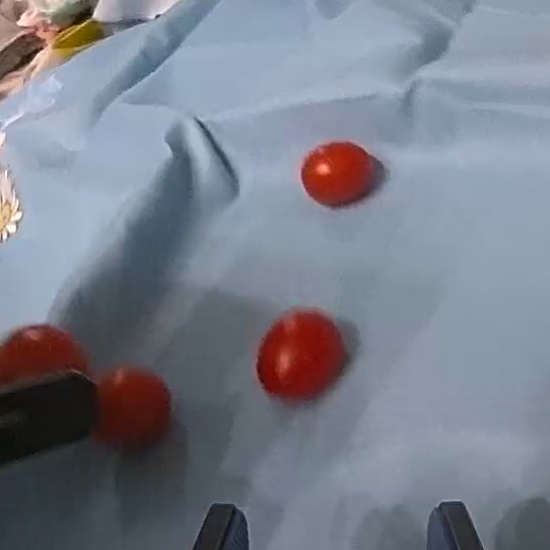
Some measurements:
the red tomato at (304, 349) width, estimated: 1.2 inches.
